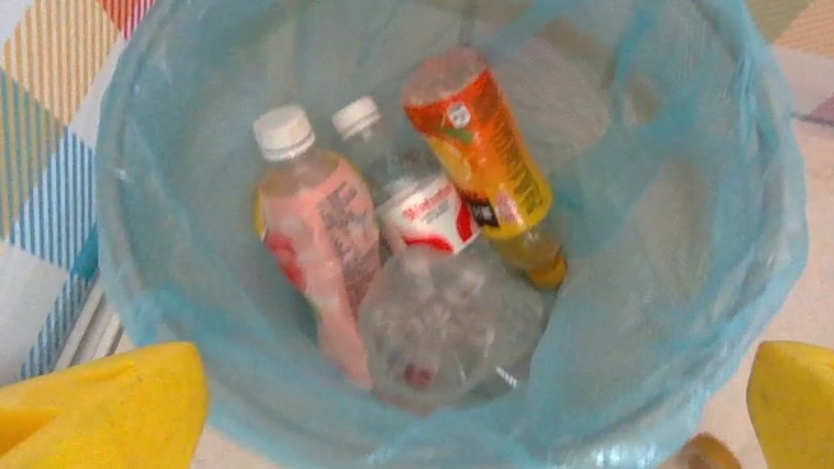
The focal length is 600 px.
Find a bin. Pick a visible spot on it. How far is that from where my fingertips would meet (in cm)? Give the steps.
Where the fingertips would meet: at (477, 373), depth ≈ 9.3 cm
Bin: at (701, 164), depth ≈ 27.3 cm
Forward = object depth − fingertip depth = 27.3 − 9.3 = 18.0 cm
Right of the fingertips ≈ 10.5 cm
Down from the fingertips ≈ -2.8 cm
Straight-line distance = √(forward² + right² + down²) = √(18.0² + 10.5² + (-2.8)²) = 21.0 cm
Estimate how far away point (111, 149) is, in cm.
21.0
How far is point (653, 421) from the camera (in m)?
0.188
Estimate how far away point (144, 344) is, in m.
0.184
